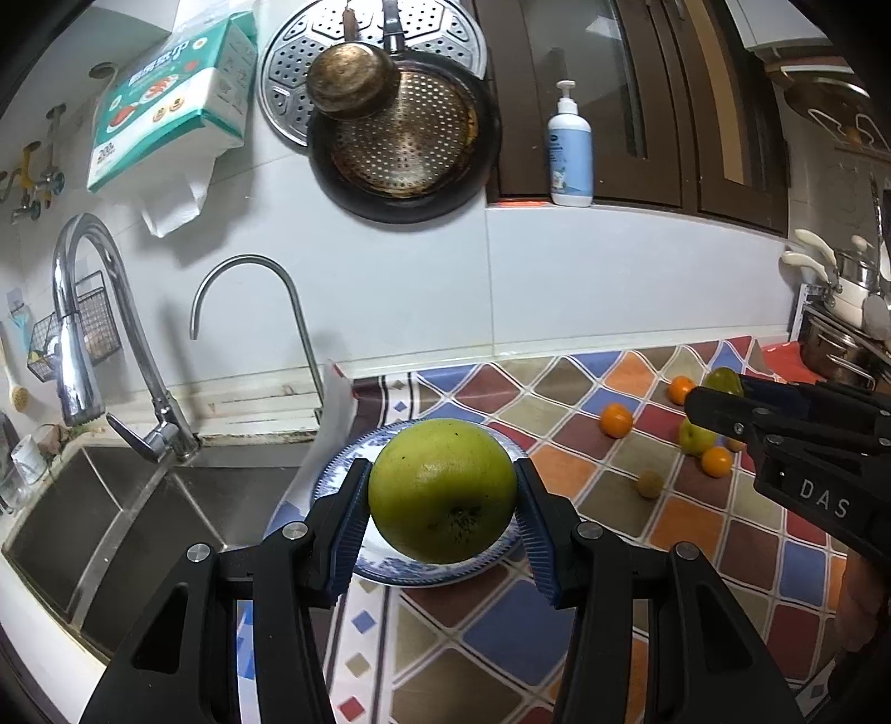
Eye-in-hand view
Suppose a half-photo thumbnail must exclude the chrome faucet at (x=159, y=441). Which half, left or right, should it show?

Right

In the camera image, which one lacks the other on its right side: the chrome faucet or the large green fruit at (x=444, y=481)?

The large green fruit

